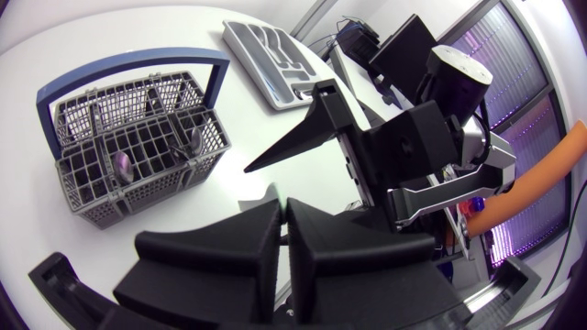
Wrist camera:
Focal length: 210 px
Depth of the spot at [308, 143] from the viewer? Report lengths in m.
0.171 meters.
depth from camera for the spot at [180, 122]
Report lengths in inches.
9.3 inches.
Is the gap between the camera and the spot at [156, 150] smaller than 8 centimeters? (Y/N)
N.
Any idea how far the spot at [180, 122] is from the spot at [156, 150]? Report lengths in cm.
5.1 centimeters.
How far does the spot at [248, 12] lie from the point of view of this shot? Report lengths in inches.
34.1 inches.
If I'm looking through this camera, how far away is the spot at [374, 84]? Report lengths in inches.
49.7 inches.
